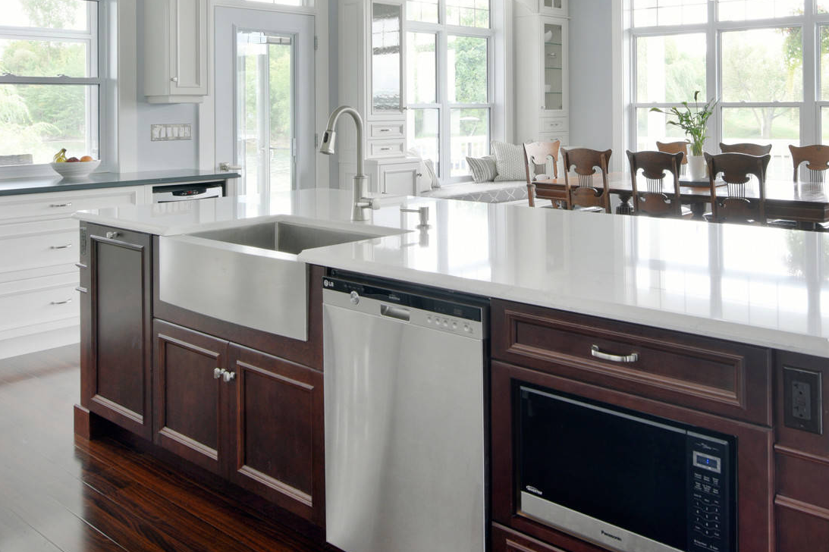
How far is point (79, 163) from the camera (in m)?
5.00
